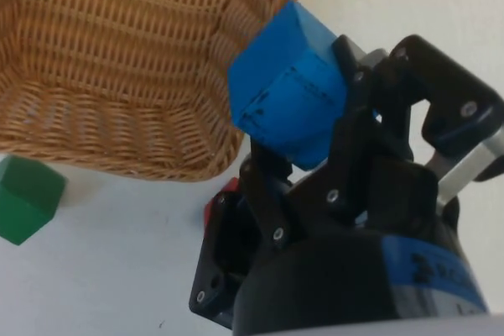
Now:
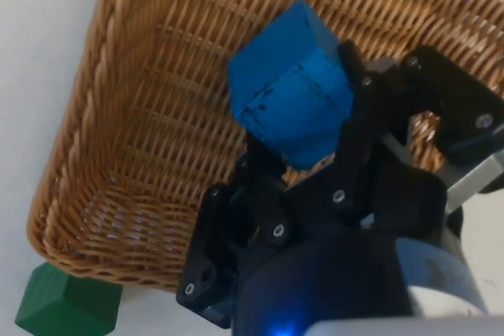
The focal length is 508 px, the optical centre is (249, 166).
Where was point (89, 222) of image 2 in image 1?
[4, 109]
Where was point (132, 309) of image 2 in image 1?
[80, 212]
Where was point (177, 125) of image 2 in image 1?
[69, 14]
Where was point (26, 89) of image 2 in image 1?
out of view
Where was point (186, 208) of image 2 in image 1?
[97, 98]
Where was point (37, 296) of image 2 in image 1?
out of view
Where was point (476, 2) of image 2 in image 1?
out of view
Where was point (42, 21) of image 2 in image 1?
out of view
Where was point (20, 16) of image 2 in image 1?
out of view
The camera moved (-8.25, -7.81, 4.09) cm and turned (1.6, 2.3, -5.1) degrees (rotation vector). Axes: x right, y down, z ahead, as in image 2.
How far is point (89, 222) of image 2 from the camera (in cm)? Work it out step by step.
Match in image 1: (4, 109)
Lens distortion: small
With the camera's turn undone = (4, 109) rotated by (-1.6, -2.3, 5.1) degrees = (-15, 99)
Parallax in y = 99 - 222 = -123 px
Pixels from centre = 99 - 166 = -67 px
Depth = (focal length * move down - pixels from centre * move ahead) / parallax = (508 * (-7.81) - (-67) * 4.09) / (-123) = (-3967.48 - (-274.03)) / (-123) = -3693.45 / (-123) = 30.0 cm
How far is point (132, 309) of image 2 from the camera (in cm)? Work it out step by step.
Match in image 1: (80, 212)
Lens distortion: small
With the camera's turn undone = (80, 212) rotated by (-1.6, -2.3, 5.1) degrees = (52, 211)
Parallax in y = 211 - 309 = -98 px
Pixels from centre = 211 - 166 = 45 px
Depth = (focal length * move down - pixels from centre * move ahead) / parallax = (508 * (-7.81) - 45 * 4.09) / (-98) = (-3967.48 - 184.05) / (-98) = -4151.53 / (-98) = 42.4 cm
